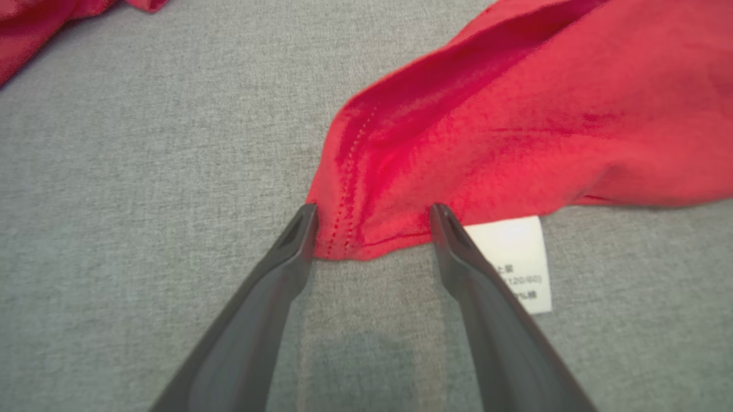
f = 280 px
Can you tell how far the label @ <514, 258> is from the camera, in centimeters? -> Approx. 9.3 centimeters
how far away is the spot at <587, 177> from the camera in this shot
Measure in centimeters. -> Approx. 9.6 centimeters
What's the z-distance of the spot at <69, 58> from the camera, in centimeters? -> Approx. 14.0 centimeters
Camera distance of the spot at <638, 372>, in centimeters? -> Approx. 8.6 centimeters
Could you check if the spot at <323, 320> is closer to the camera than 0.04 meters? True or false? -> False
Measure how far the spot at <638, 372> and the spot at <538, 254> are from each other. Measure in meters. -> Approx. 0.051 meters
